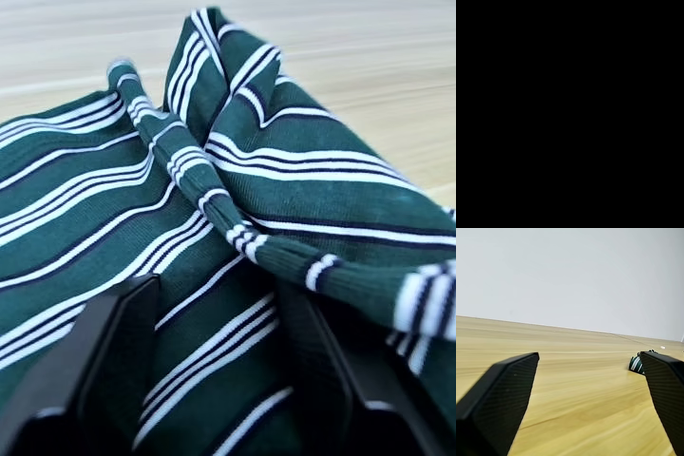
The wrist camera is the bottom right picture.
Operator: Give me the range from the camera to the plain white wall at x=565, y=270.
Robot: 69.6 cm
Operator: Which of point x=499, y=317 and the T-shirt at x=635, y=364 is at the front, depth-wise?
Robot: The T-shirt at x=635, y=364
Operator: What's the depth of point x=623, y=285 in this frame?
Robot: 85.8 cm
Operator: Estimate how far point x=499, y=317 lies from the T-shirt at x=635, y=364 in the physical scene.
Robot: 55.1 cm
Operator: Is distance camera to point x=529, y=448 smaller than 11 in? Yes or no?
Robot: Yes
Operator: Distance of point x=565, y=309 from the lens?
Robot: 75.4 cm
